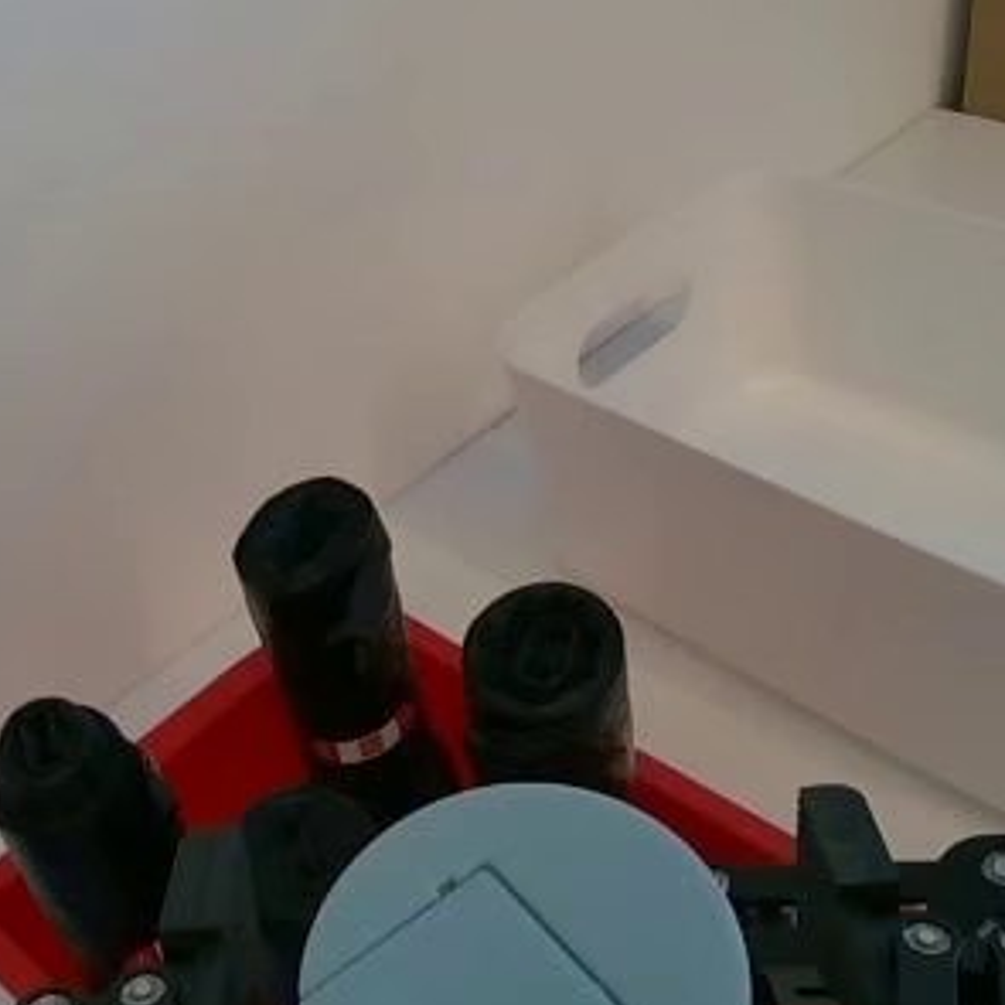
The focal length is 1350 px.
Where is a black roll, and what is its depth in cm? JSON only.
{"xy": [543, 648], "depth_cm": 33.6}
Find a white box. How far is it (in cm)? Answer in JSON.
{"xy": [1003, 495], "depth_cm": 58.8}
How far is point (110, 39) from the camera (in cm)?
44.9
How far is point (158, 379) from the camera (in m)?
0.514
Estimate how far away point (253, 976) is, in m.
0.166
